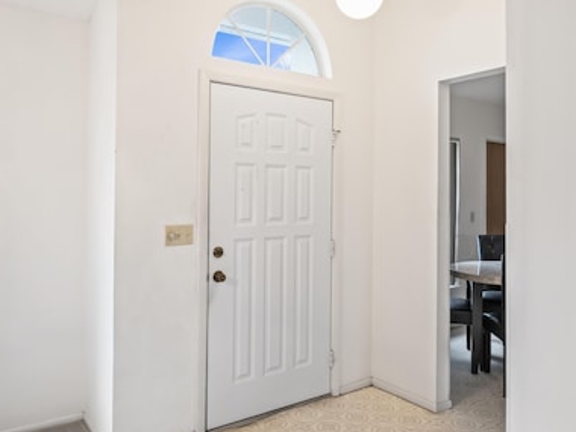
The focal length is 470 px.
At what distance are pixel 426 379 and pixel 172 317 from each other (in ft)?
5.38

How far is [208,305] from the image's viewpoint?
2.71m

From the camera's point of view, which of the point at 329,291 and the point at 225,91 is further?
the point at 329,291

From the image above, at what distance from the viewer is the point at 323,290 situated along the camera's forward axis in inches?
124

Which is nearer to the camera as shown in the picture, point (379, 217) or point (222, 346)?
point (222, 346)

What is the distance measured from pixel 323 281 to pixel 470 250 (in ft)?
10.2

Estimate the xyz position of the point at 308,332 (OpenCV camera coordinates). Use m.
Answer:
(0.14, 0.75, 3.09)

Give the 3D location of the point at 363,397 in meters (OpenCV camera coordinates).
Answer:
(0.51, 1.21, 3.19)

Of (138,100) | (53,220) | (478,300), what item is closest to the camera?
(138,100)

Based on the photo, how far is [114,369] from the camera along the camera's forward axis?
246 cm

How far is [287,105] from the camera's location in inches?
114

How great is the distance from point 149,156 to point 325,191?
3.82 feet

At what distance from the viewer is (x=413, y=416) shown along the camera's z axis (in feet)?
9.56

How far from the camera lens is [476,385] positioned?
133 inches

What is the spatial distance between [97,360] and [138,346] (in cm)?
39

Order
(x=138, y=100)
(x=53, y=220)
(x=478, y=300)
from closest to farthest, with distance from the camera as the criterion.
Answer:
1. (x=138, y=100)
2. (x=53, y=220)
3. (x=478, y=300)

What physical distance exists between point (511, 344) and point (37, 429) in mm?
2747

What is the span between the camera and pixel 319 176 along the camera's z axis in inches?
121

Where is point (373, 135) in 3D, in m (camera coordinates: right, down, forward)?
(0.62, -0.58, 3.31)

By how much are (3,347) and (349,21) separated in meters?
2.90

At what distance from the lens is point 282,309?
2.99 m

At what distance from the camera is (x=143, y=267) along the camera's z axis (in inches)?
98.4
